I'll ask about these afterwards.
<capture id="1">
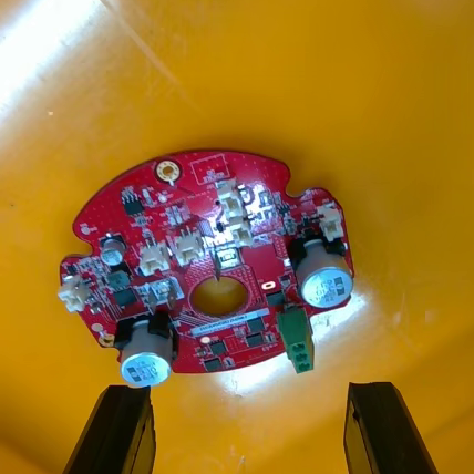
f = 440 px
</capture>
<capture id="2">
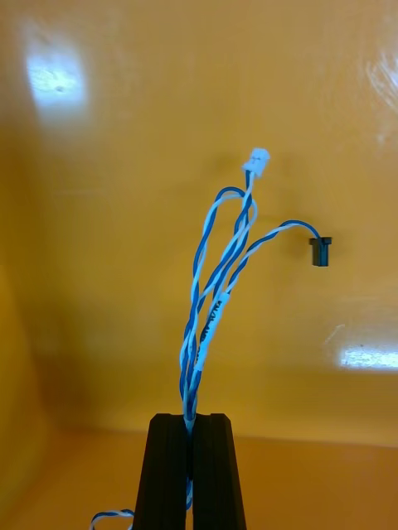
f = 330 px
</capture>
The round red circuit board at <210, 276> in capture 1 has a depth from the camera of 0.139 meters.
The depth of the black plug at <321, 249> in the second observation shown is 0.123 meters.
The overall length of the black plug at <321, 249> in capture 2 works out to 0.011 meters.
